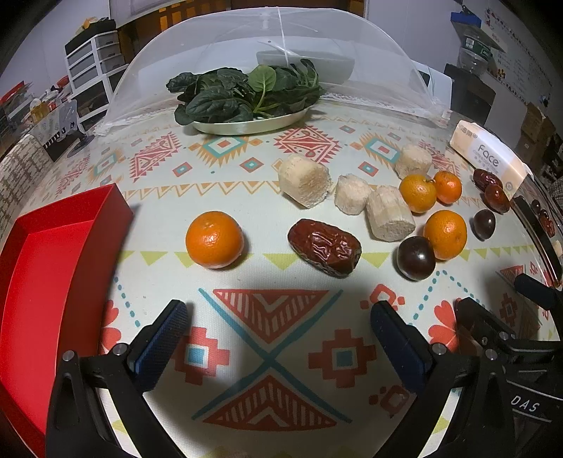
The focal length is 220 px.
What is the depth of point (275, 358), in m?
0.099
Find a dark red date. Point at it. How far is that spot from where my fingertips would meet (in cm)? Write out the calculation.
Where the fingertips would meet: pixel (279, 295), depth ≈ 13.1 cm
Dark red date: pixel (333, 250), depth ≈ 11.2 cm
Ahead = object depth − fingertip depth = 11.2 − 13.1 = -1.9 cm
Right of the fingertips ≈ 2.9 cm
Down from the fingertips ≈ -2.9 cm
Total distance = √(ahead² + right² + down²) = √((-1.9)² + 2.9² + (-2.9)²) = 4.5 cm
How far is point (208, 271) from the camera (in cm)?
12.9
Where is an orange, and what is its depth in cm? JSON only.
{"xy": [214, 236], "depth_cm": 11.1}
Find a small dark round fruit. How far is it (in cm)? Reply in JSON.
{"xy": [415, 252], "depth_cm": 11.2}
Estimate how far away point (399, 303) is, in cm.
11.5
